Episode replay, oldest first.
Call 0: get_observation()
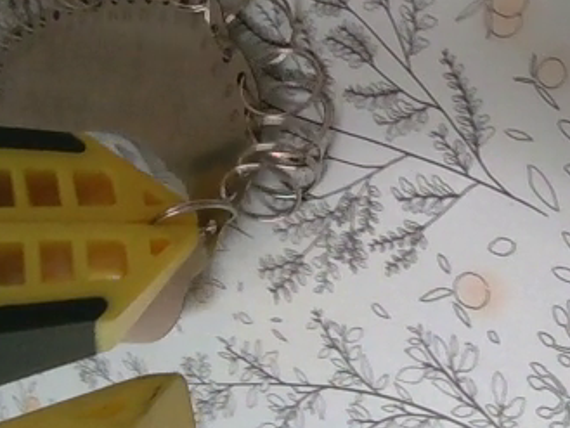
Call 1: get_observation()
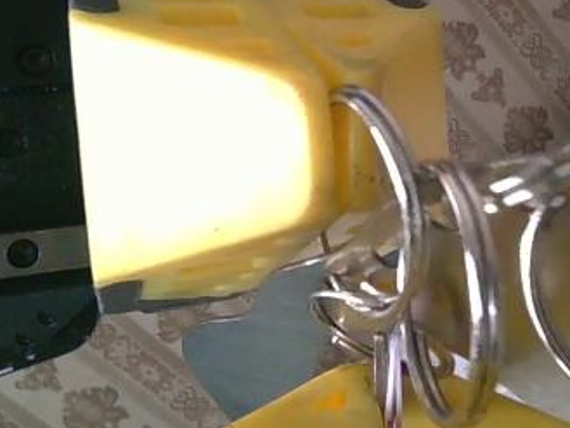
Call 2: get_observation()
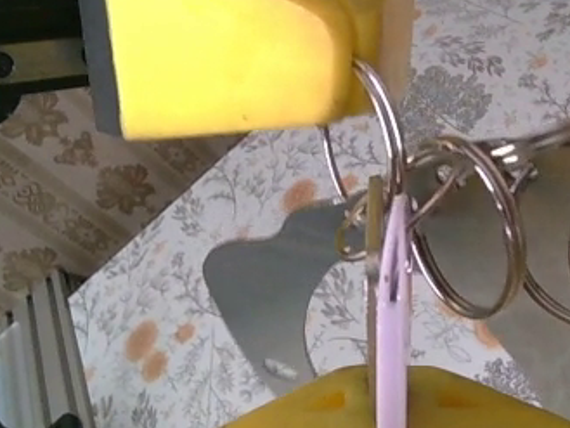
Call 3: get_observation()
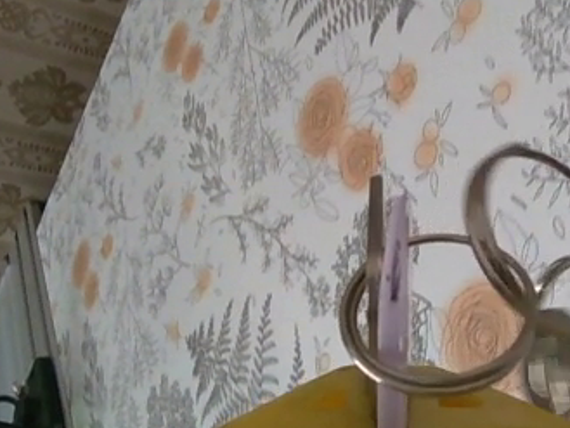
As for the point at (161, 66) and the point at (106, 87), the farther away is the point at (106, 87).
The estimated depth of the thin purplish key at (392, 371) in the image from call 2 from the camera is 6.6 cm.
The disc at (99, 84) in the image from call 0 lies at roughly 24.9 cm from the camera.
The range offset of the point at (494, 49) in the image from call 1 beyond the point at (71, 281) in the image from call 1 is 59.6 cm.
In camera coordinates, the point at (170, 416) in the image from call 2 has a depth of 60.5 cm.
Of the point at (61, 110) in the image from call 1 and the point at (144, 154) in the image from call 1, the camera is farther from the point at (61, 110) in the image from call 1.
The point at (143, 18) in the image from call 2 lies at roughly 9.3 cm from the camera.
